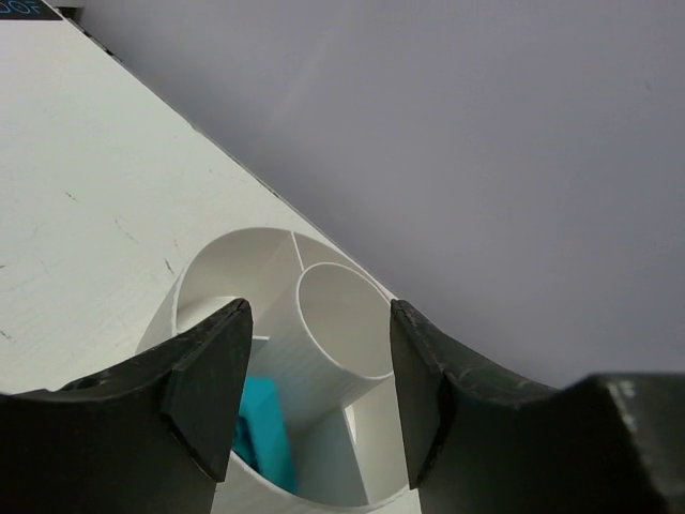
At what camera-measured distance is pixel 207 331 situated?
10.9 cm

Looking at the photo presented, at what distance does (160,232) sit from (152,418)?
0.875ft

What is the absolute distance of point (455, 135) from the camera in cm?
41.5

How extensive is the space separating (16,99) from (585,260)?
529mm

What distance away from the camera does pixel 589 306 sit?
459mm

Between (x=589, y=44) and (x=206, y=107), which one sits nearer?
(x=589, y=44)

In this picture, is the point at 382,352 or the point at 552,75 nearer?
the point at 382,352

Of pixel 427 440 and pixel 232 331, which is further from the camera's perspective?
pixel 232 331

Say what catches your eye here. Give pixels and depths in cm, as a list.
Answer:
- bowl (221, 263): 23.2 cm
- grey wall (483, 162): 41.9 cm

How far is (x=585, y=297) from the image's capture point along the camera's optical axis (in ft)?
1.490

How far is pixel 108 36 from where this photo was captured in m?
0.467

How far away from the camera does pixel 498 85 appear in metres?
0.384

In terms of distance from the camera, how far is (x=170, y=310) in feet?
0.552

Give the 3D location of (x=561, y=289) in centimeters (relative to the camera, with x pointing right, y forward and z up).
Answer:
(24.9, 45.7, -3.1)

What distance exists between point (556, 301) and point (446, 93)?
0.257 meters

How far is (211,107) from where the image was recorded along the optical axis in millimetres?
470

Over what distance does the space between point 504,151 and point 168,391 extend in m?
0.407

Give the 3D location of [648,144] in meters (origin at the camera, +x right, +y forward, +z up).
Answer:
(0.282, 0.374, 0.105)
